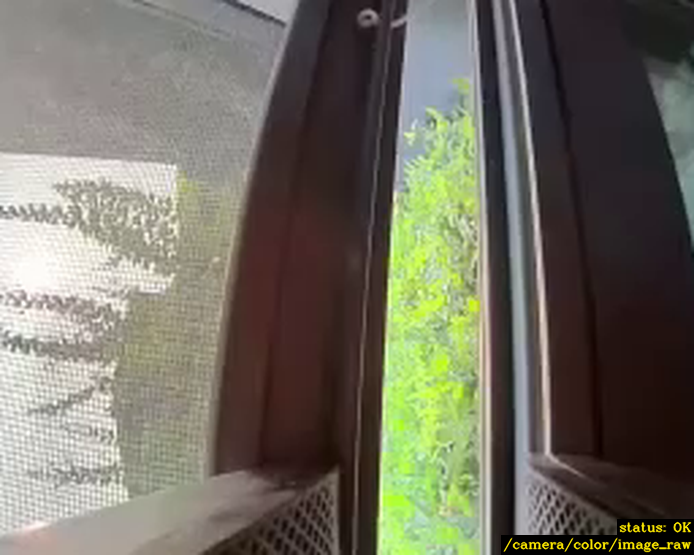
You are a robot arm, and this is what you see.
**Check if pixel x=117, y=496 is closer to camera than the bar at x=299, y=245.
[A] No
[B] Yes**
A

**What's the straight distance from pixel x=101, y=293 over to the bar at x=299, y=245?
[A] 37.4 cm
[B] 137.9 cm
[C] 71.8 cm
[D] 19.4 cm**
A

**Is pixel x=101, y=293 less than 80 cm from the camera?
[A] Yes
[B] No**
A

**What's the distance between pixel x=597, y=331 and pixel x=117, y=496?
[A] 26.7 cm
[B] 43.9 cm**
B

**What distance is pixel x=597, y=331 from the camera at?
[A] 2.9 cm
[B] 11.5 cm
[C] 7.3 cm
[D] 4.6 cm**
B

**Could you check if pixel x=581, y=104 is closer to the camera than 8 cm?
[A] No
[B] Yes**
A

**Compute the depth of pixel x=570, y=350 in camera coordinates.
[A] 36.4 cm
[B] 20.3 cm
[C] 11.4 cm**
C

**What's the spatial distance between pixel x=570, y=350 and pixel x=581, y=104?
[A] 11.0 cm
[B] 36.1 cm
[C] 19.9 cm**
A

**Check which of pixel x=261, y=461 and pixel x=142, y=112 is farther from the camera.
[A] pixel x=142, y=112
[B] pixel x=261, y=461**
A

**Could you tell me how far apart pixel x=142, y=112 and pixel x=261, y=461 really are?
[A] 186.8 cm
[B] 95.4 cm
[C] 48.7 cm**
C

